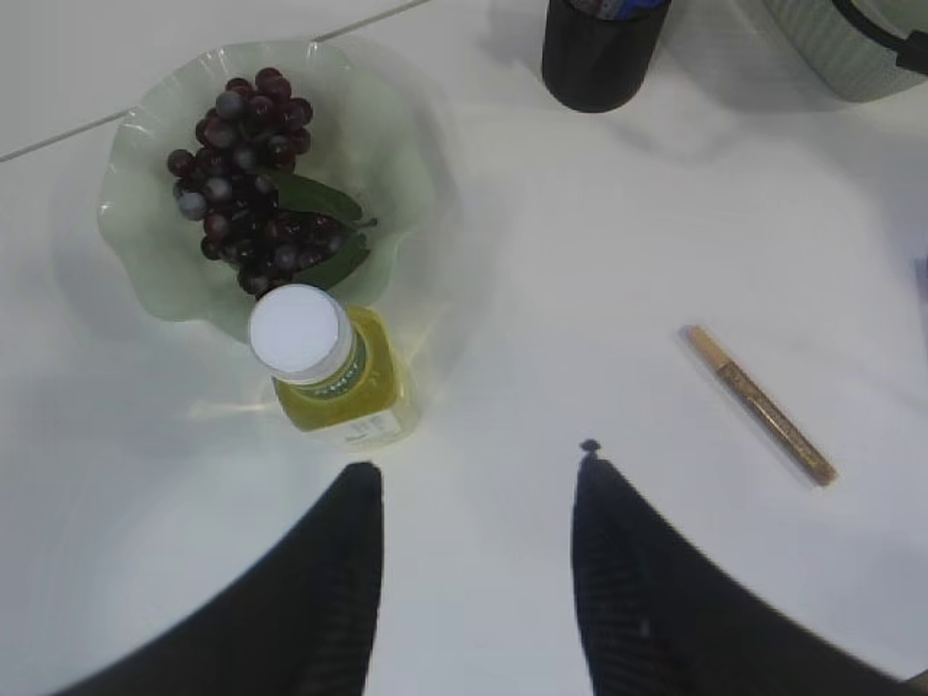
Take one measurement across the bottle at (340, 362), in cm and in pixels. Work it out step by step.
True size ≈ 6.1 cm
Opposite edges: (278, 394), (388, 338)
Size in pixels = √((388 − 278)² + (394 − 338)²) = 123 px
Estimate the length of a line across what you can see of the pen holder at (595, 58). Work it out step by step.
True size ≈ 7.6 cm
Opposite edges: (543, 56), (650, 56)
Size in pixels = 650 − 543 = 107 px
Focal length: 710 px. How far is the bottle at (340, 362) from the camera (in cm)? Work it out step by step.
Distance = focal length × true size ÷ size in pixels = 710 × 6.1 ÷ 123 = 35.2 cm
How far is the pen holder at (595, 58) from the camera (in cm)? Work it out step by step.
Distance = focal length × true size ÷ size in pixels = 710 × 7.6 ÷ 107 = 50.4 cm
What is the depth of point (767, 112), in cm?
54.4
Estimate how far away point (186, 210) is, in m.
0.466
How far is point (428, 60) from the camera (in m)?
0.564
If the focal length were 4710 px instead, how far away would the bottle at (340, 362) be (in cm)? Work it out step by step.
Distance = focal length × true size ÷ size in pixels = 4710 × 6.1 ÷ 123 = 233.6 cm
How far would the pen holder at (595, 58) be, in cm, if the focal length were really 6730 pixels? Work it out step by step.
Distance = focal length × true size ÷ size in pixels = 6730 × 7.6 ÷ 107 = 478.0 cm
